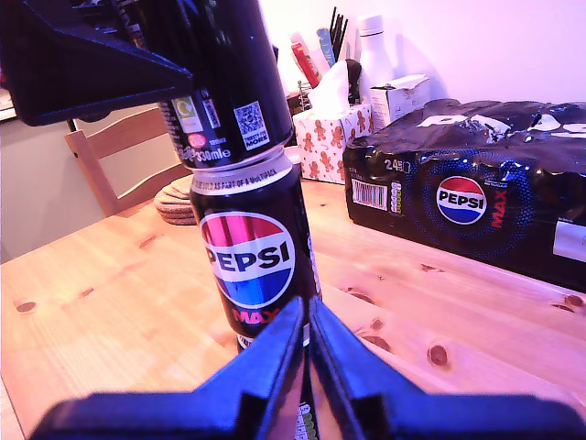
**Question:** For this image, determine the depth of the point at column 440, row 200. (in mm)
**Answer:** 489 millimetres.

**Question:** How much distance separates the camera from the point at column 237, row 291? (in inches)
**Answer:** 9.5 inches.

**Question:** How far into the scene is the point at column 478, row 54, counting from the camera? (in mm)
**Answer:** 663 millimetres.

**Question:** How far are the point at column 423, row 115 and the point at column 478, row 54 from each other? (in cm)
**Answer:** 14.3 centimetres.

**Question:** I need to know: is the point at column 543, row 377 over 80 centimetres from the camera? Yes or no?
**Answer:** No.

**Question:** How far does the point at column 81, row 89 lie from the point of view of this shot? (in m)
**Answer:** 0.195 metres.

